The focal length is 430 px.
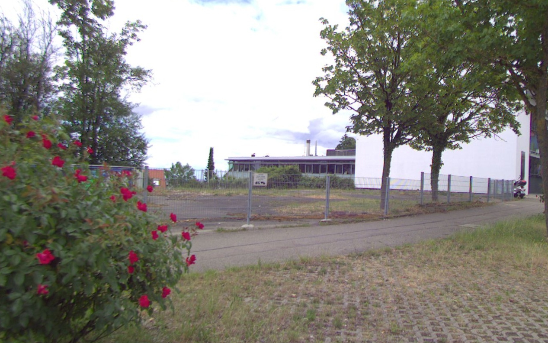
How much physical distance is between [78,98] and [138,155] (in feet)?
18.1

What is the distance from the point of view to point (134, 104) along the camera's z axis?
112 feet

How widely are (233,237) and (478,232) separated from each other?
534 cm

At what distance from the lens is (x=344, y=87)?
48.2ft

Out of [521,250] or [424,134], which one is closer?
[521,250]

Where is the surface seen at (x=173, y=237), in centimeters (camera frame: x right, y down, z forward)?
(-193, 123, 844)

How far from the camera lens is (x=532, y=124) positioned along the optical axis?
29866 millimetres

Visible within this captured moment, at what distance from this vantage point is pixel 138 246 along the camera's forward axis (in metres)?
7.57

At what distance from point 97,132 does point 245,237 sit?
26.8m

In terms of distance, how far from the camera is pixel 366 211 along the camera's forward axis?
572 inches

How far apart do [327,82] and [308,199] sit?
21.0ft

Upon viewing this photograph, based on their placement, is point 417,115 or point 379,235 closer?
point 379,235

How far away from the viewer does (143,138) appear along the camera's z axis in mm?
33859

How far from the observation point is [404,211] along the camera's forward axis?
13.3m

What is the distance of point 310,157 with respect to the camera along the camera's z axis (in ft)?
199

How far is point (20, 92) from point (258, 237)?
23.3 meters

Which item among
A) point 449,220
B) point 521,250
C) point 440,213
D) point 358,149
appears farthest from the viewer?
point 358,149

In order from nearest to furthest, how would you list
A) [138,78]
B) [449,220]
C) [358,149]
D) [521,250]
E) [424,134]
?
[521,250], [449,220], [424,134], [138,78], [358,149]

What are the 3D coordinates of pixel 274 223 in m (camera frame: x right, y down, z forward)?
(0.03, 1.25, 10.76)

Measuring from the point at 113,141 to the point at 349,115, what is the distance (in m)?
22.6

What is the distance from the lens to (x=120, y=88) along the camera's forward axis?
105ft

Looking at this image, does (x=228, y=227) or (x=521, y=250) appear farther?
(x=228, y=227)

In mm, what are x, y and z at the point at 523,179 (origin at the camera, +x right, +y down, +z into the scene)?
(14811, 441, 24479)
